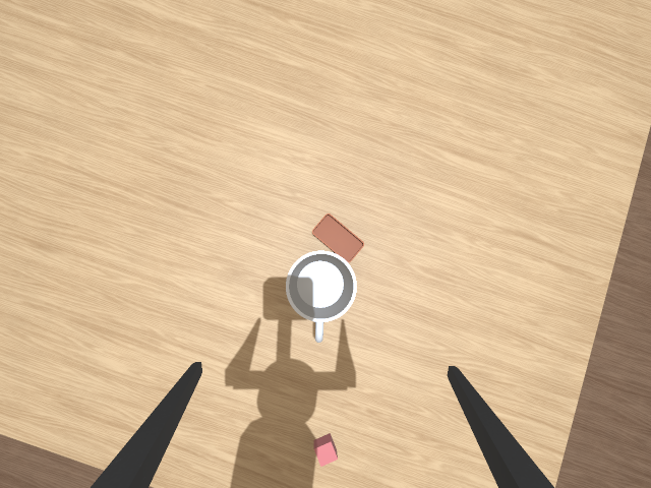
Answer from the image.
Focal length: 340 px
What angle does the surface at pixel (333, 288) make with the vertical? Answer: ~90°
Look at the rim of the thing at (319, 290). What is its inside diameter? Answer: ~8 cm
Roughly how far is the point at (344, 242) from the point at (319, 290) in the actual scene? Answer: ~8 cm
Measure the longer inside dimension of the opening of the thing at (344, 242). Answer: ~7 cm
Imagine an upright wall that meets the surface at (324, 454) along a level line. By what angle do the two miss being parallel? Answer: ~90°
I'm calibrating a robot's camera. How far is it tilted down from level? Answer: ~85°
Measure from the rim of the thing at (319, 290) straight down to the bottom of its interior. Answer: ~7 cm
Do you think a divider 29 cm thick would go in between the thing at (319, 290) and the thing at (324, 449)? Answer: no
